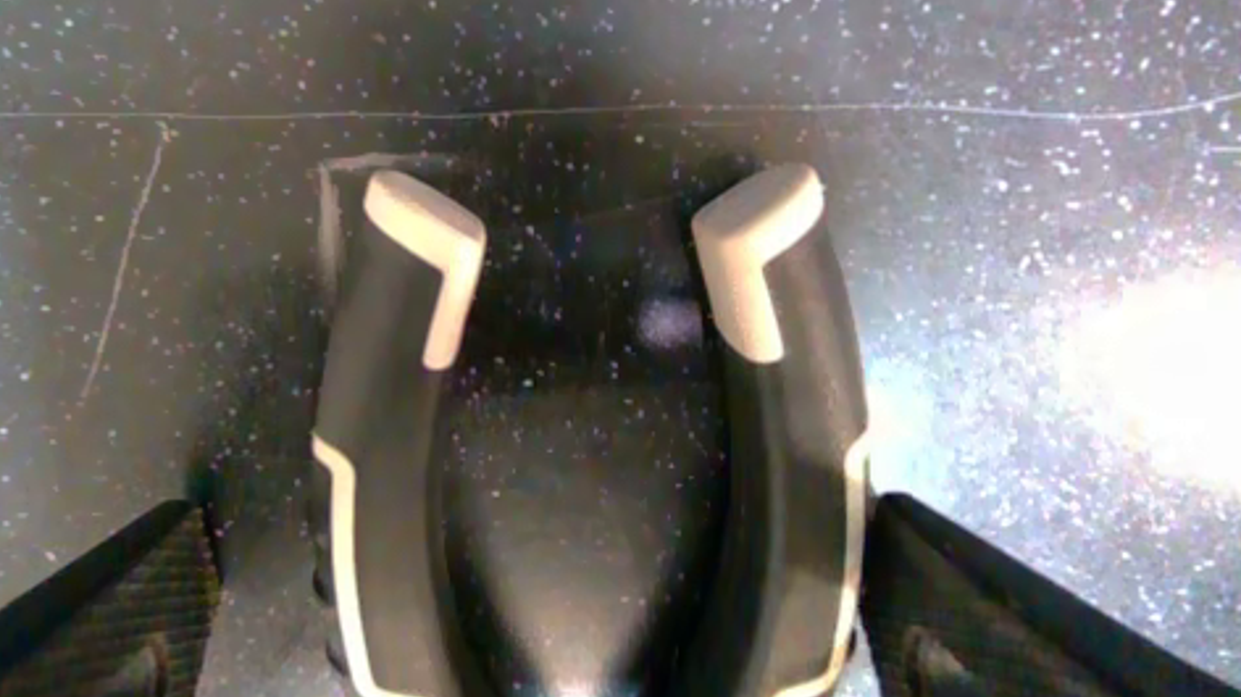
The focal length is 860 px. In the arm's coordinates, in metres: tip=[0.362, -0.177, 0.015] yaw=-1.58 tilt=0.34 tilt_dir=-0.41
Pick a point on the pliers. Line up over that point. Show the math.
Pliers: pixel (395, 395)
Where the gripper would land: (517, 542)
Error right in the picture ≈ -0.012 m
Error up in the picture ≈ 0.023 m
Picture right, in the arm's axes = (cos(yaw), sin(yaw)) = (cos(-1.58), sin(-1.58)) = (-0.009, -1.000)
Picture up, in the arm's axes = (-sin(yaw), cos(yaw)) = (1.000, -0.009)
Move = error right * picture right + error up * picture up = -0.012 * (-0.009, -1.000) + 0.023 * (1.000, -0.009) = (0.023, 0.012) m
Goal = tip + move = (0.362, -0.177) + (0.023, 0.012) = (0.385, -0.165) m
Distance to move = sqrt(0.023^2 + 0.012^2) = 0.026 m
Lined up to begin with (within 0.02 m)? 0.026 >= 0.02, so no
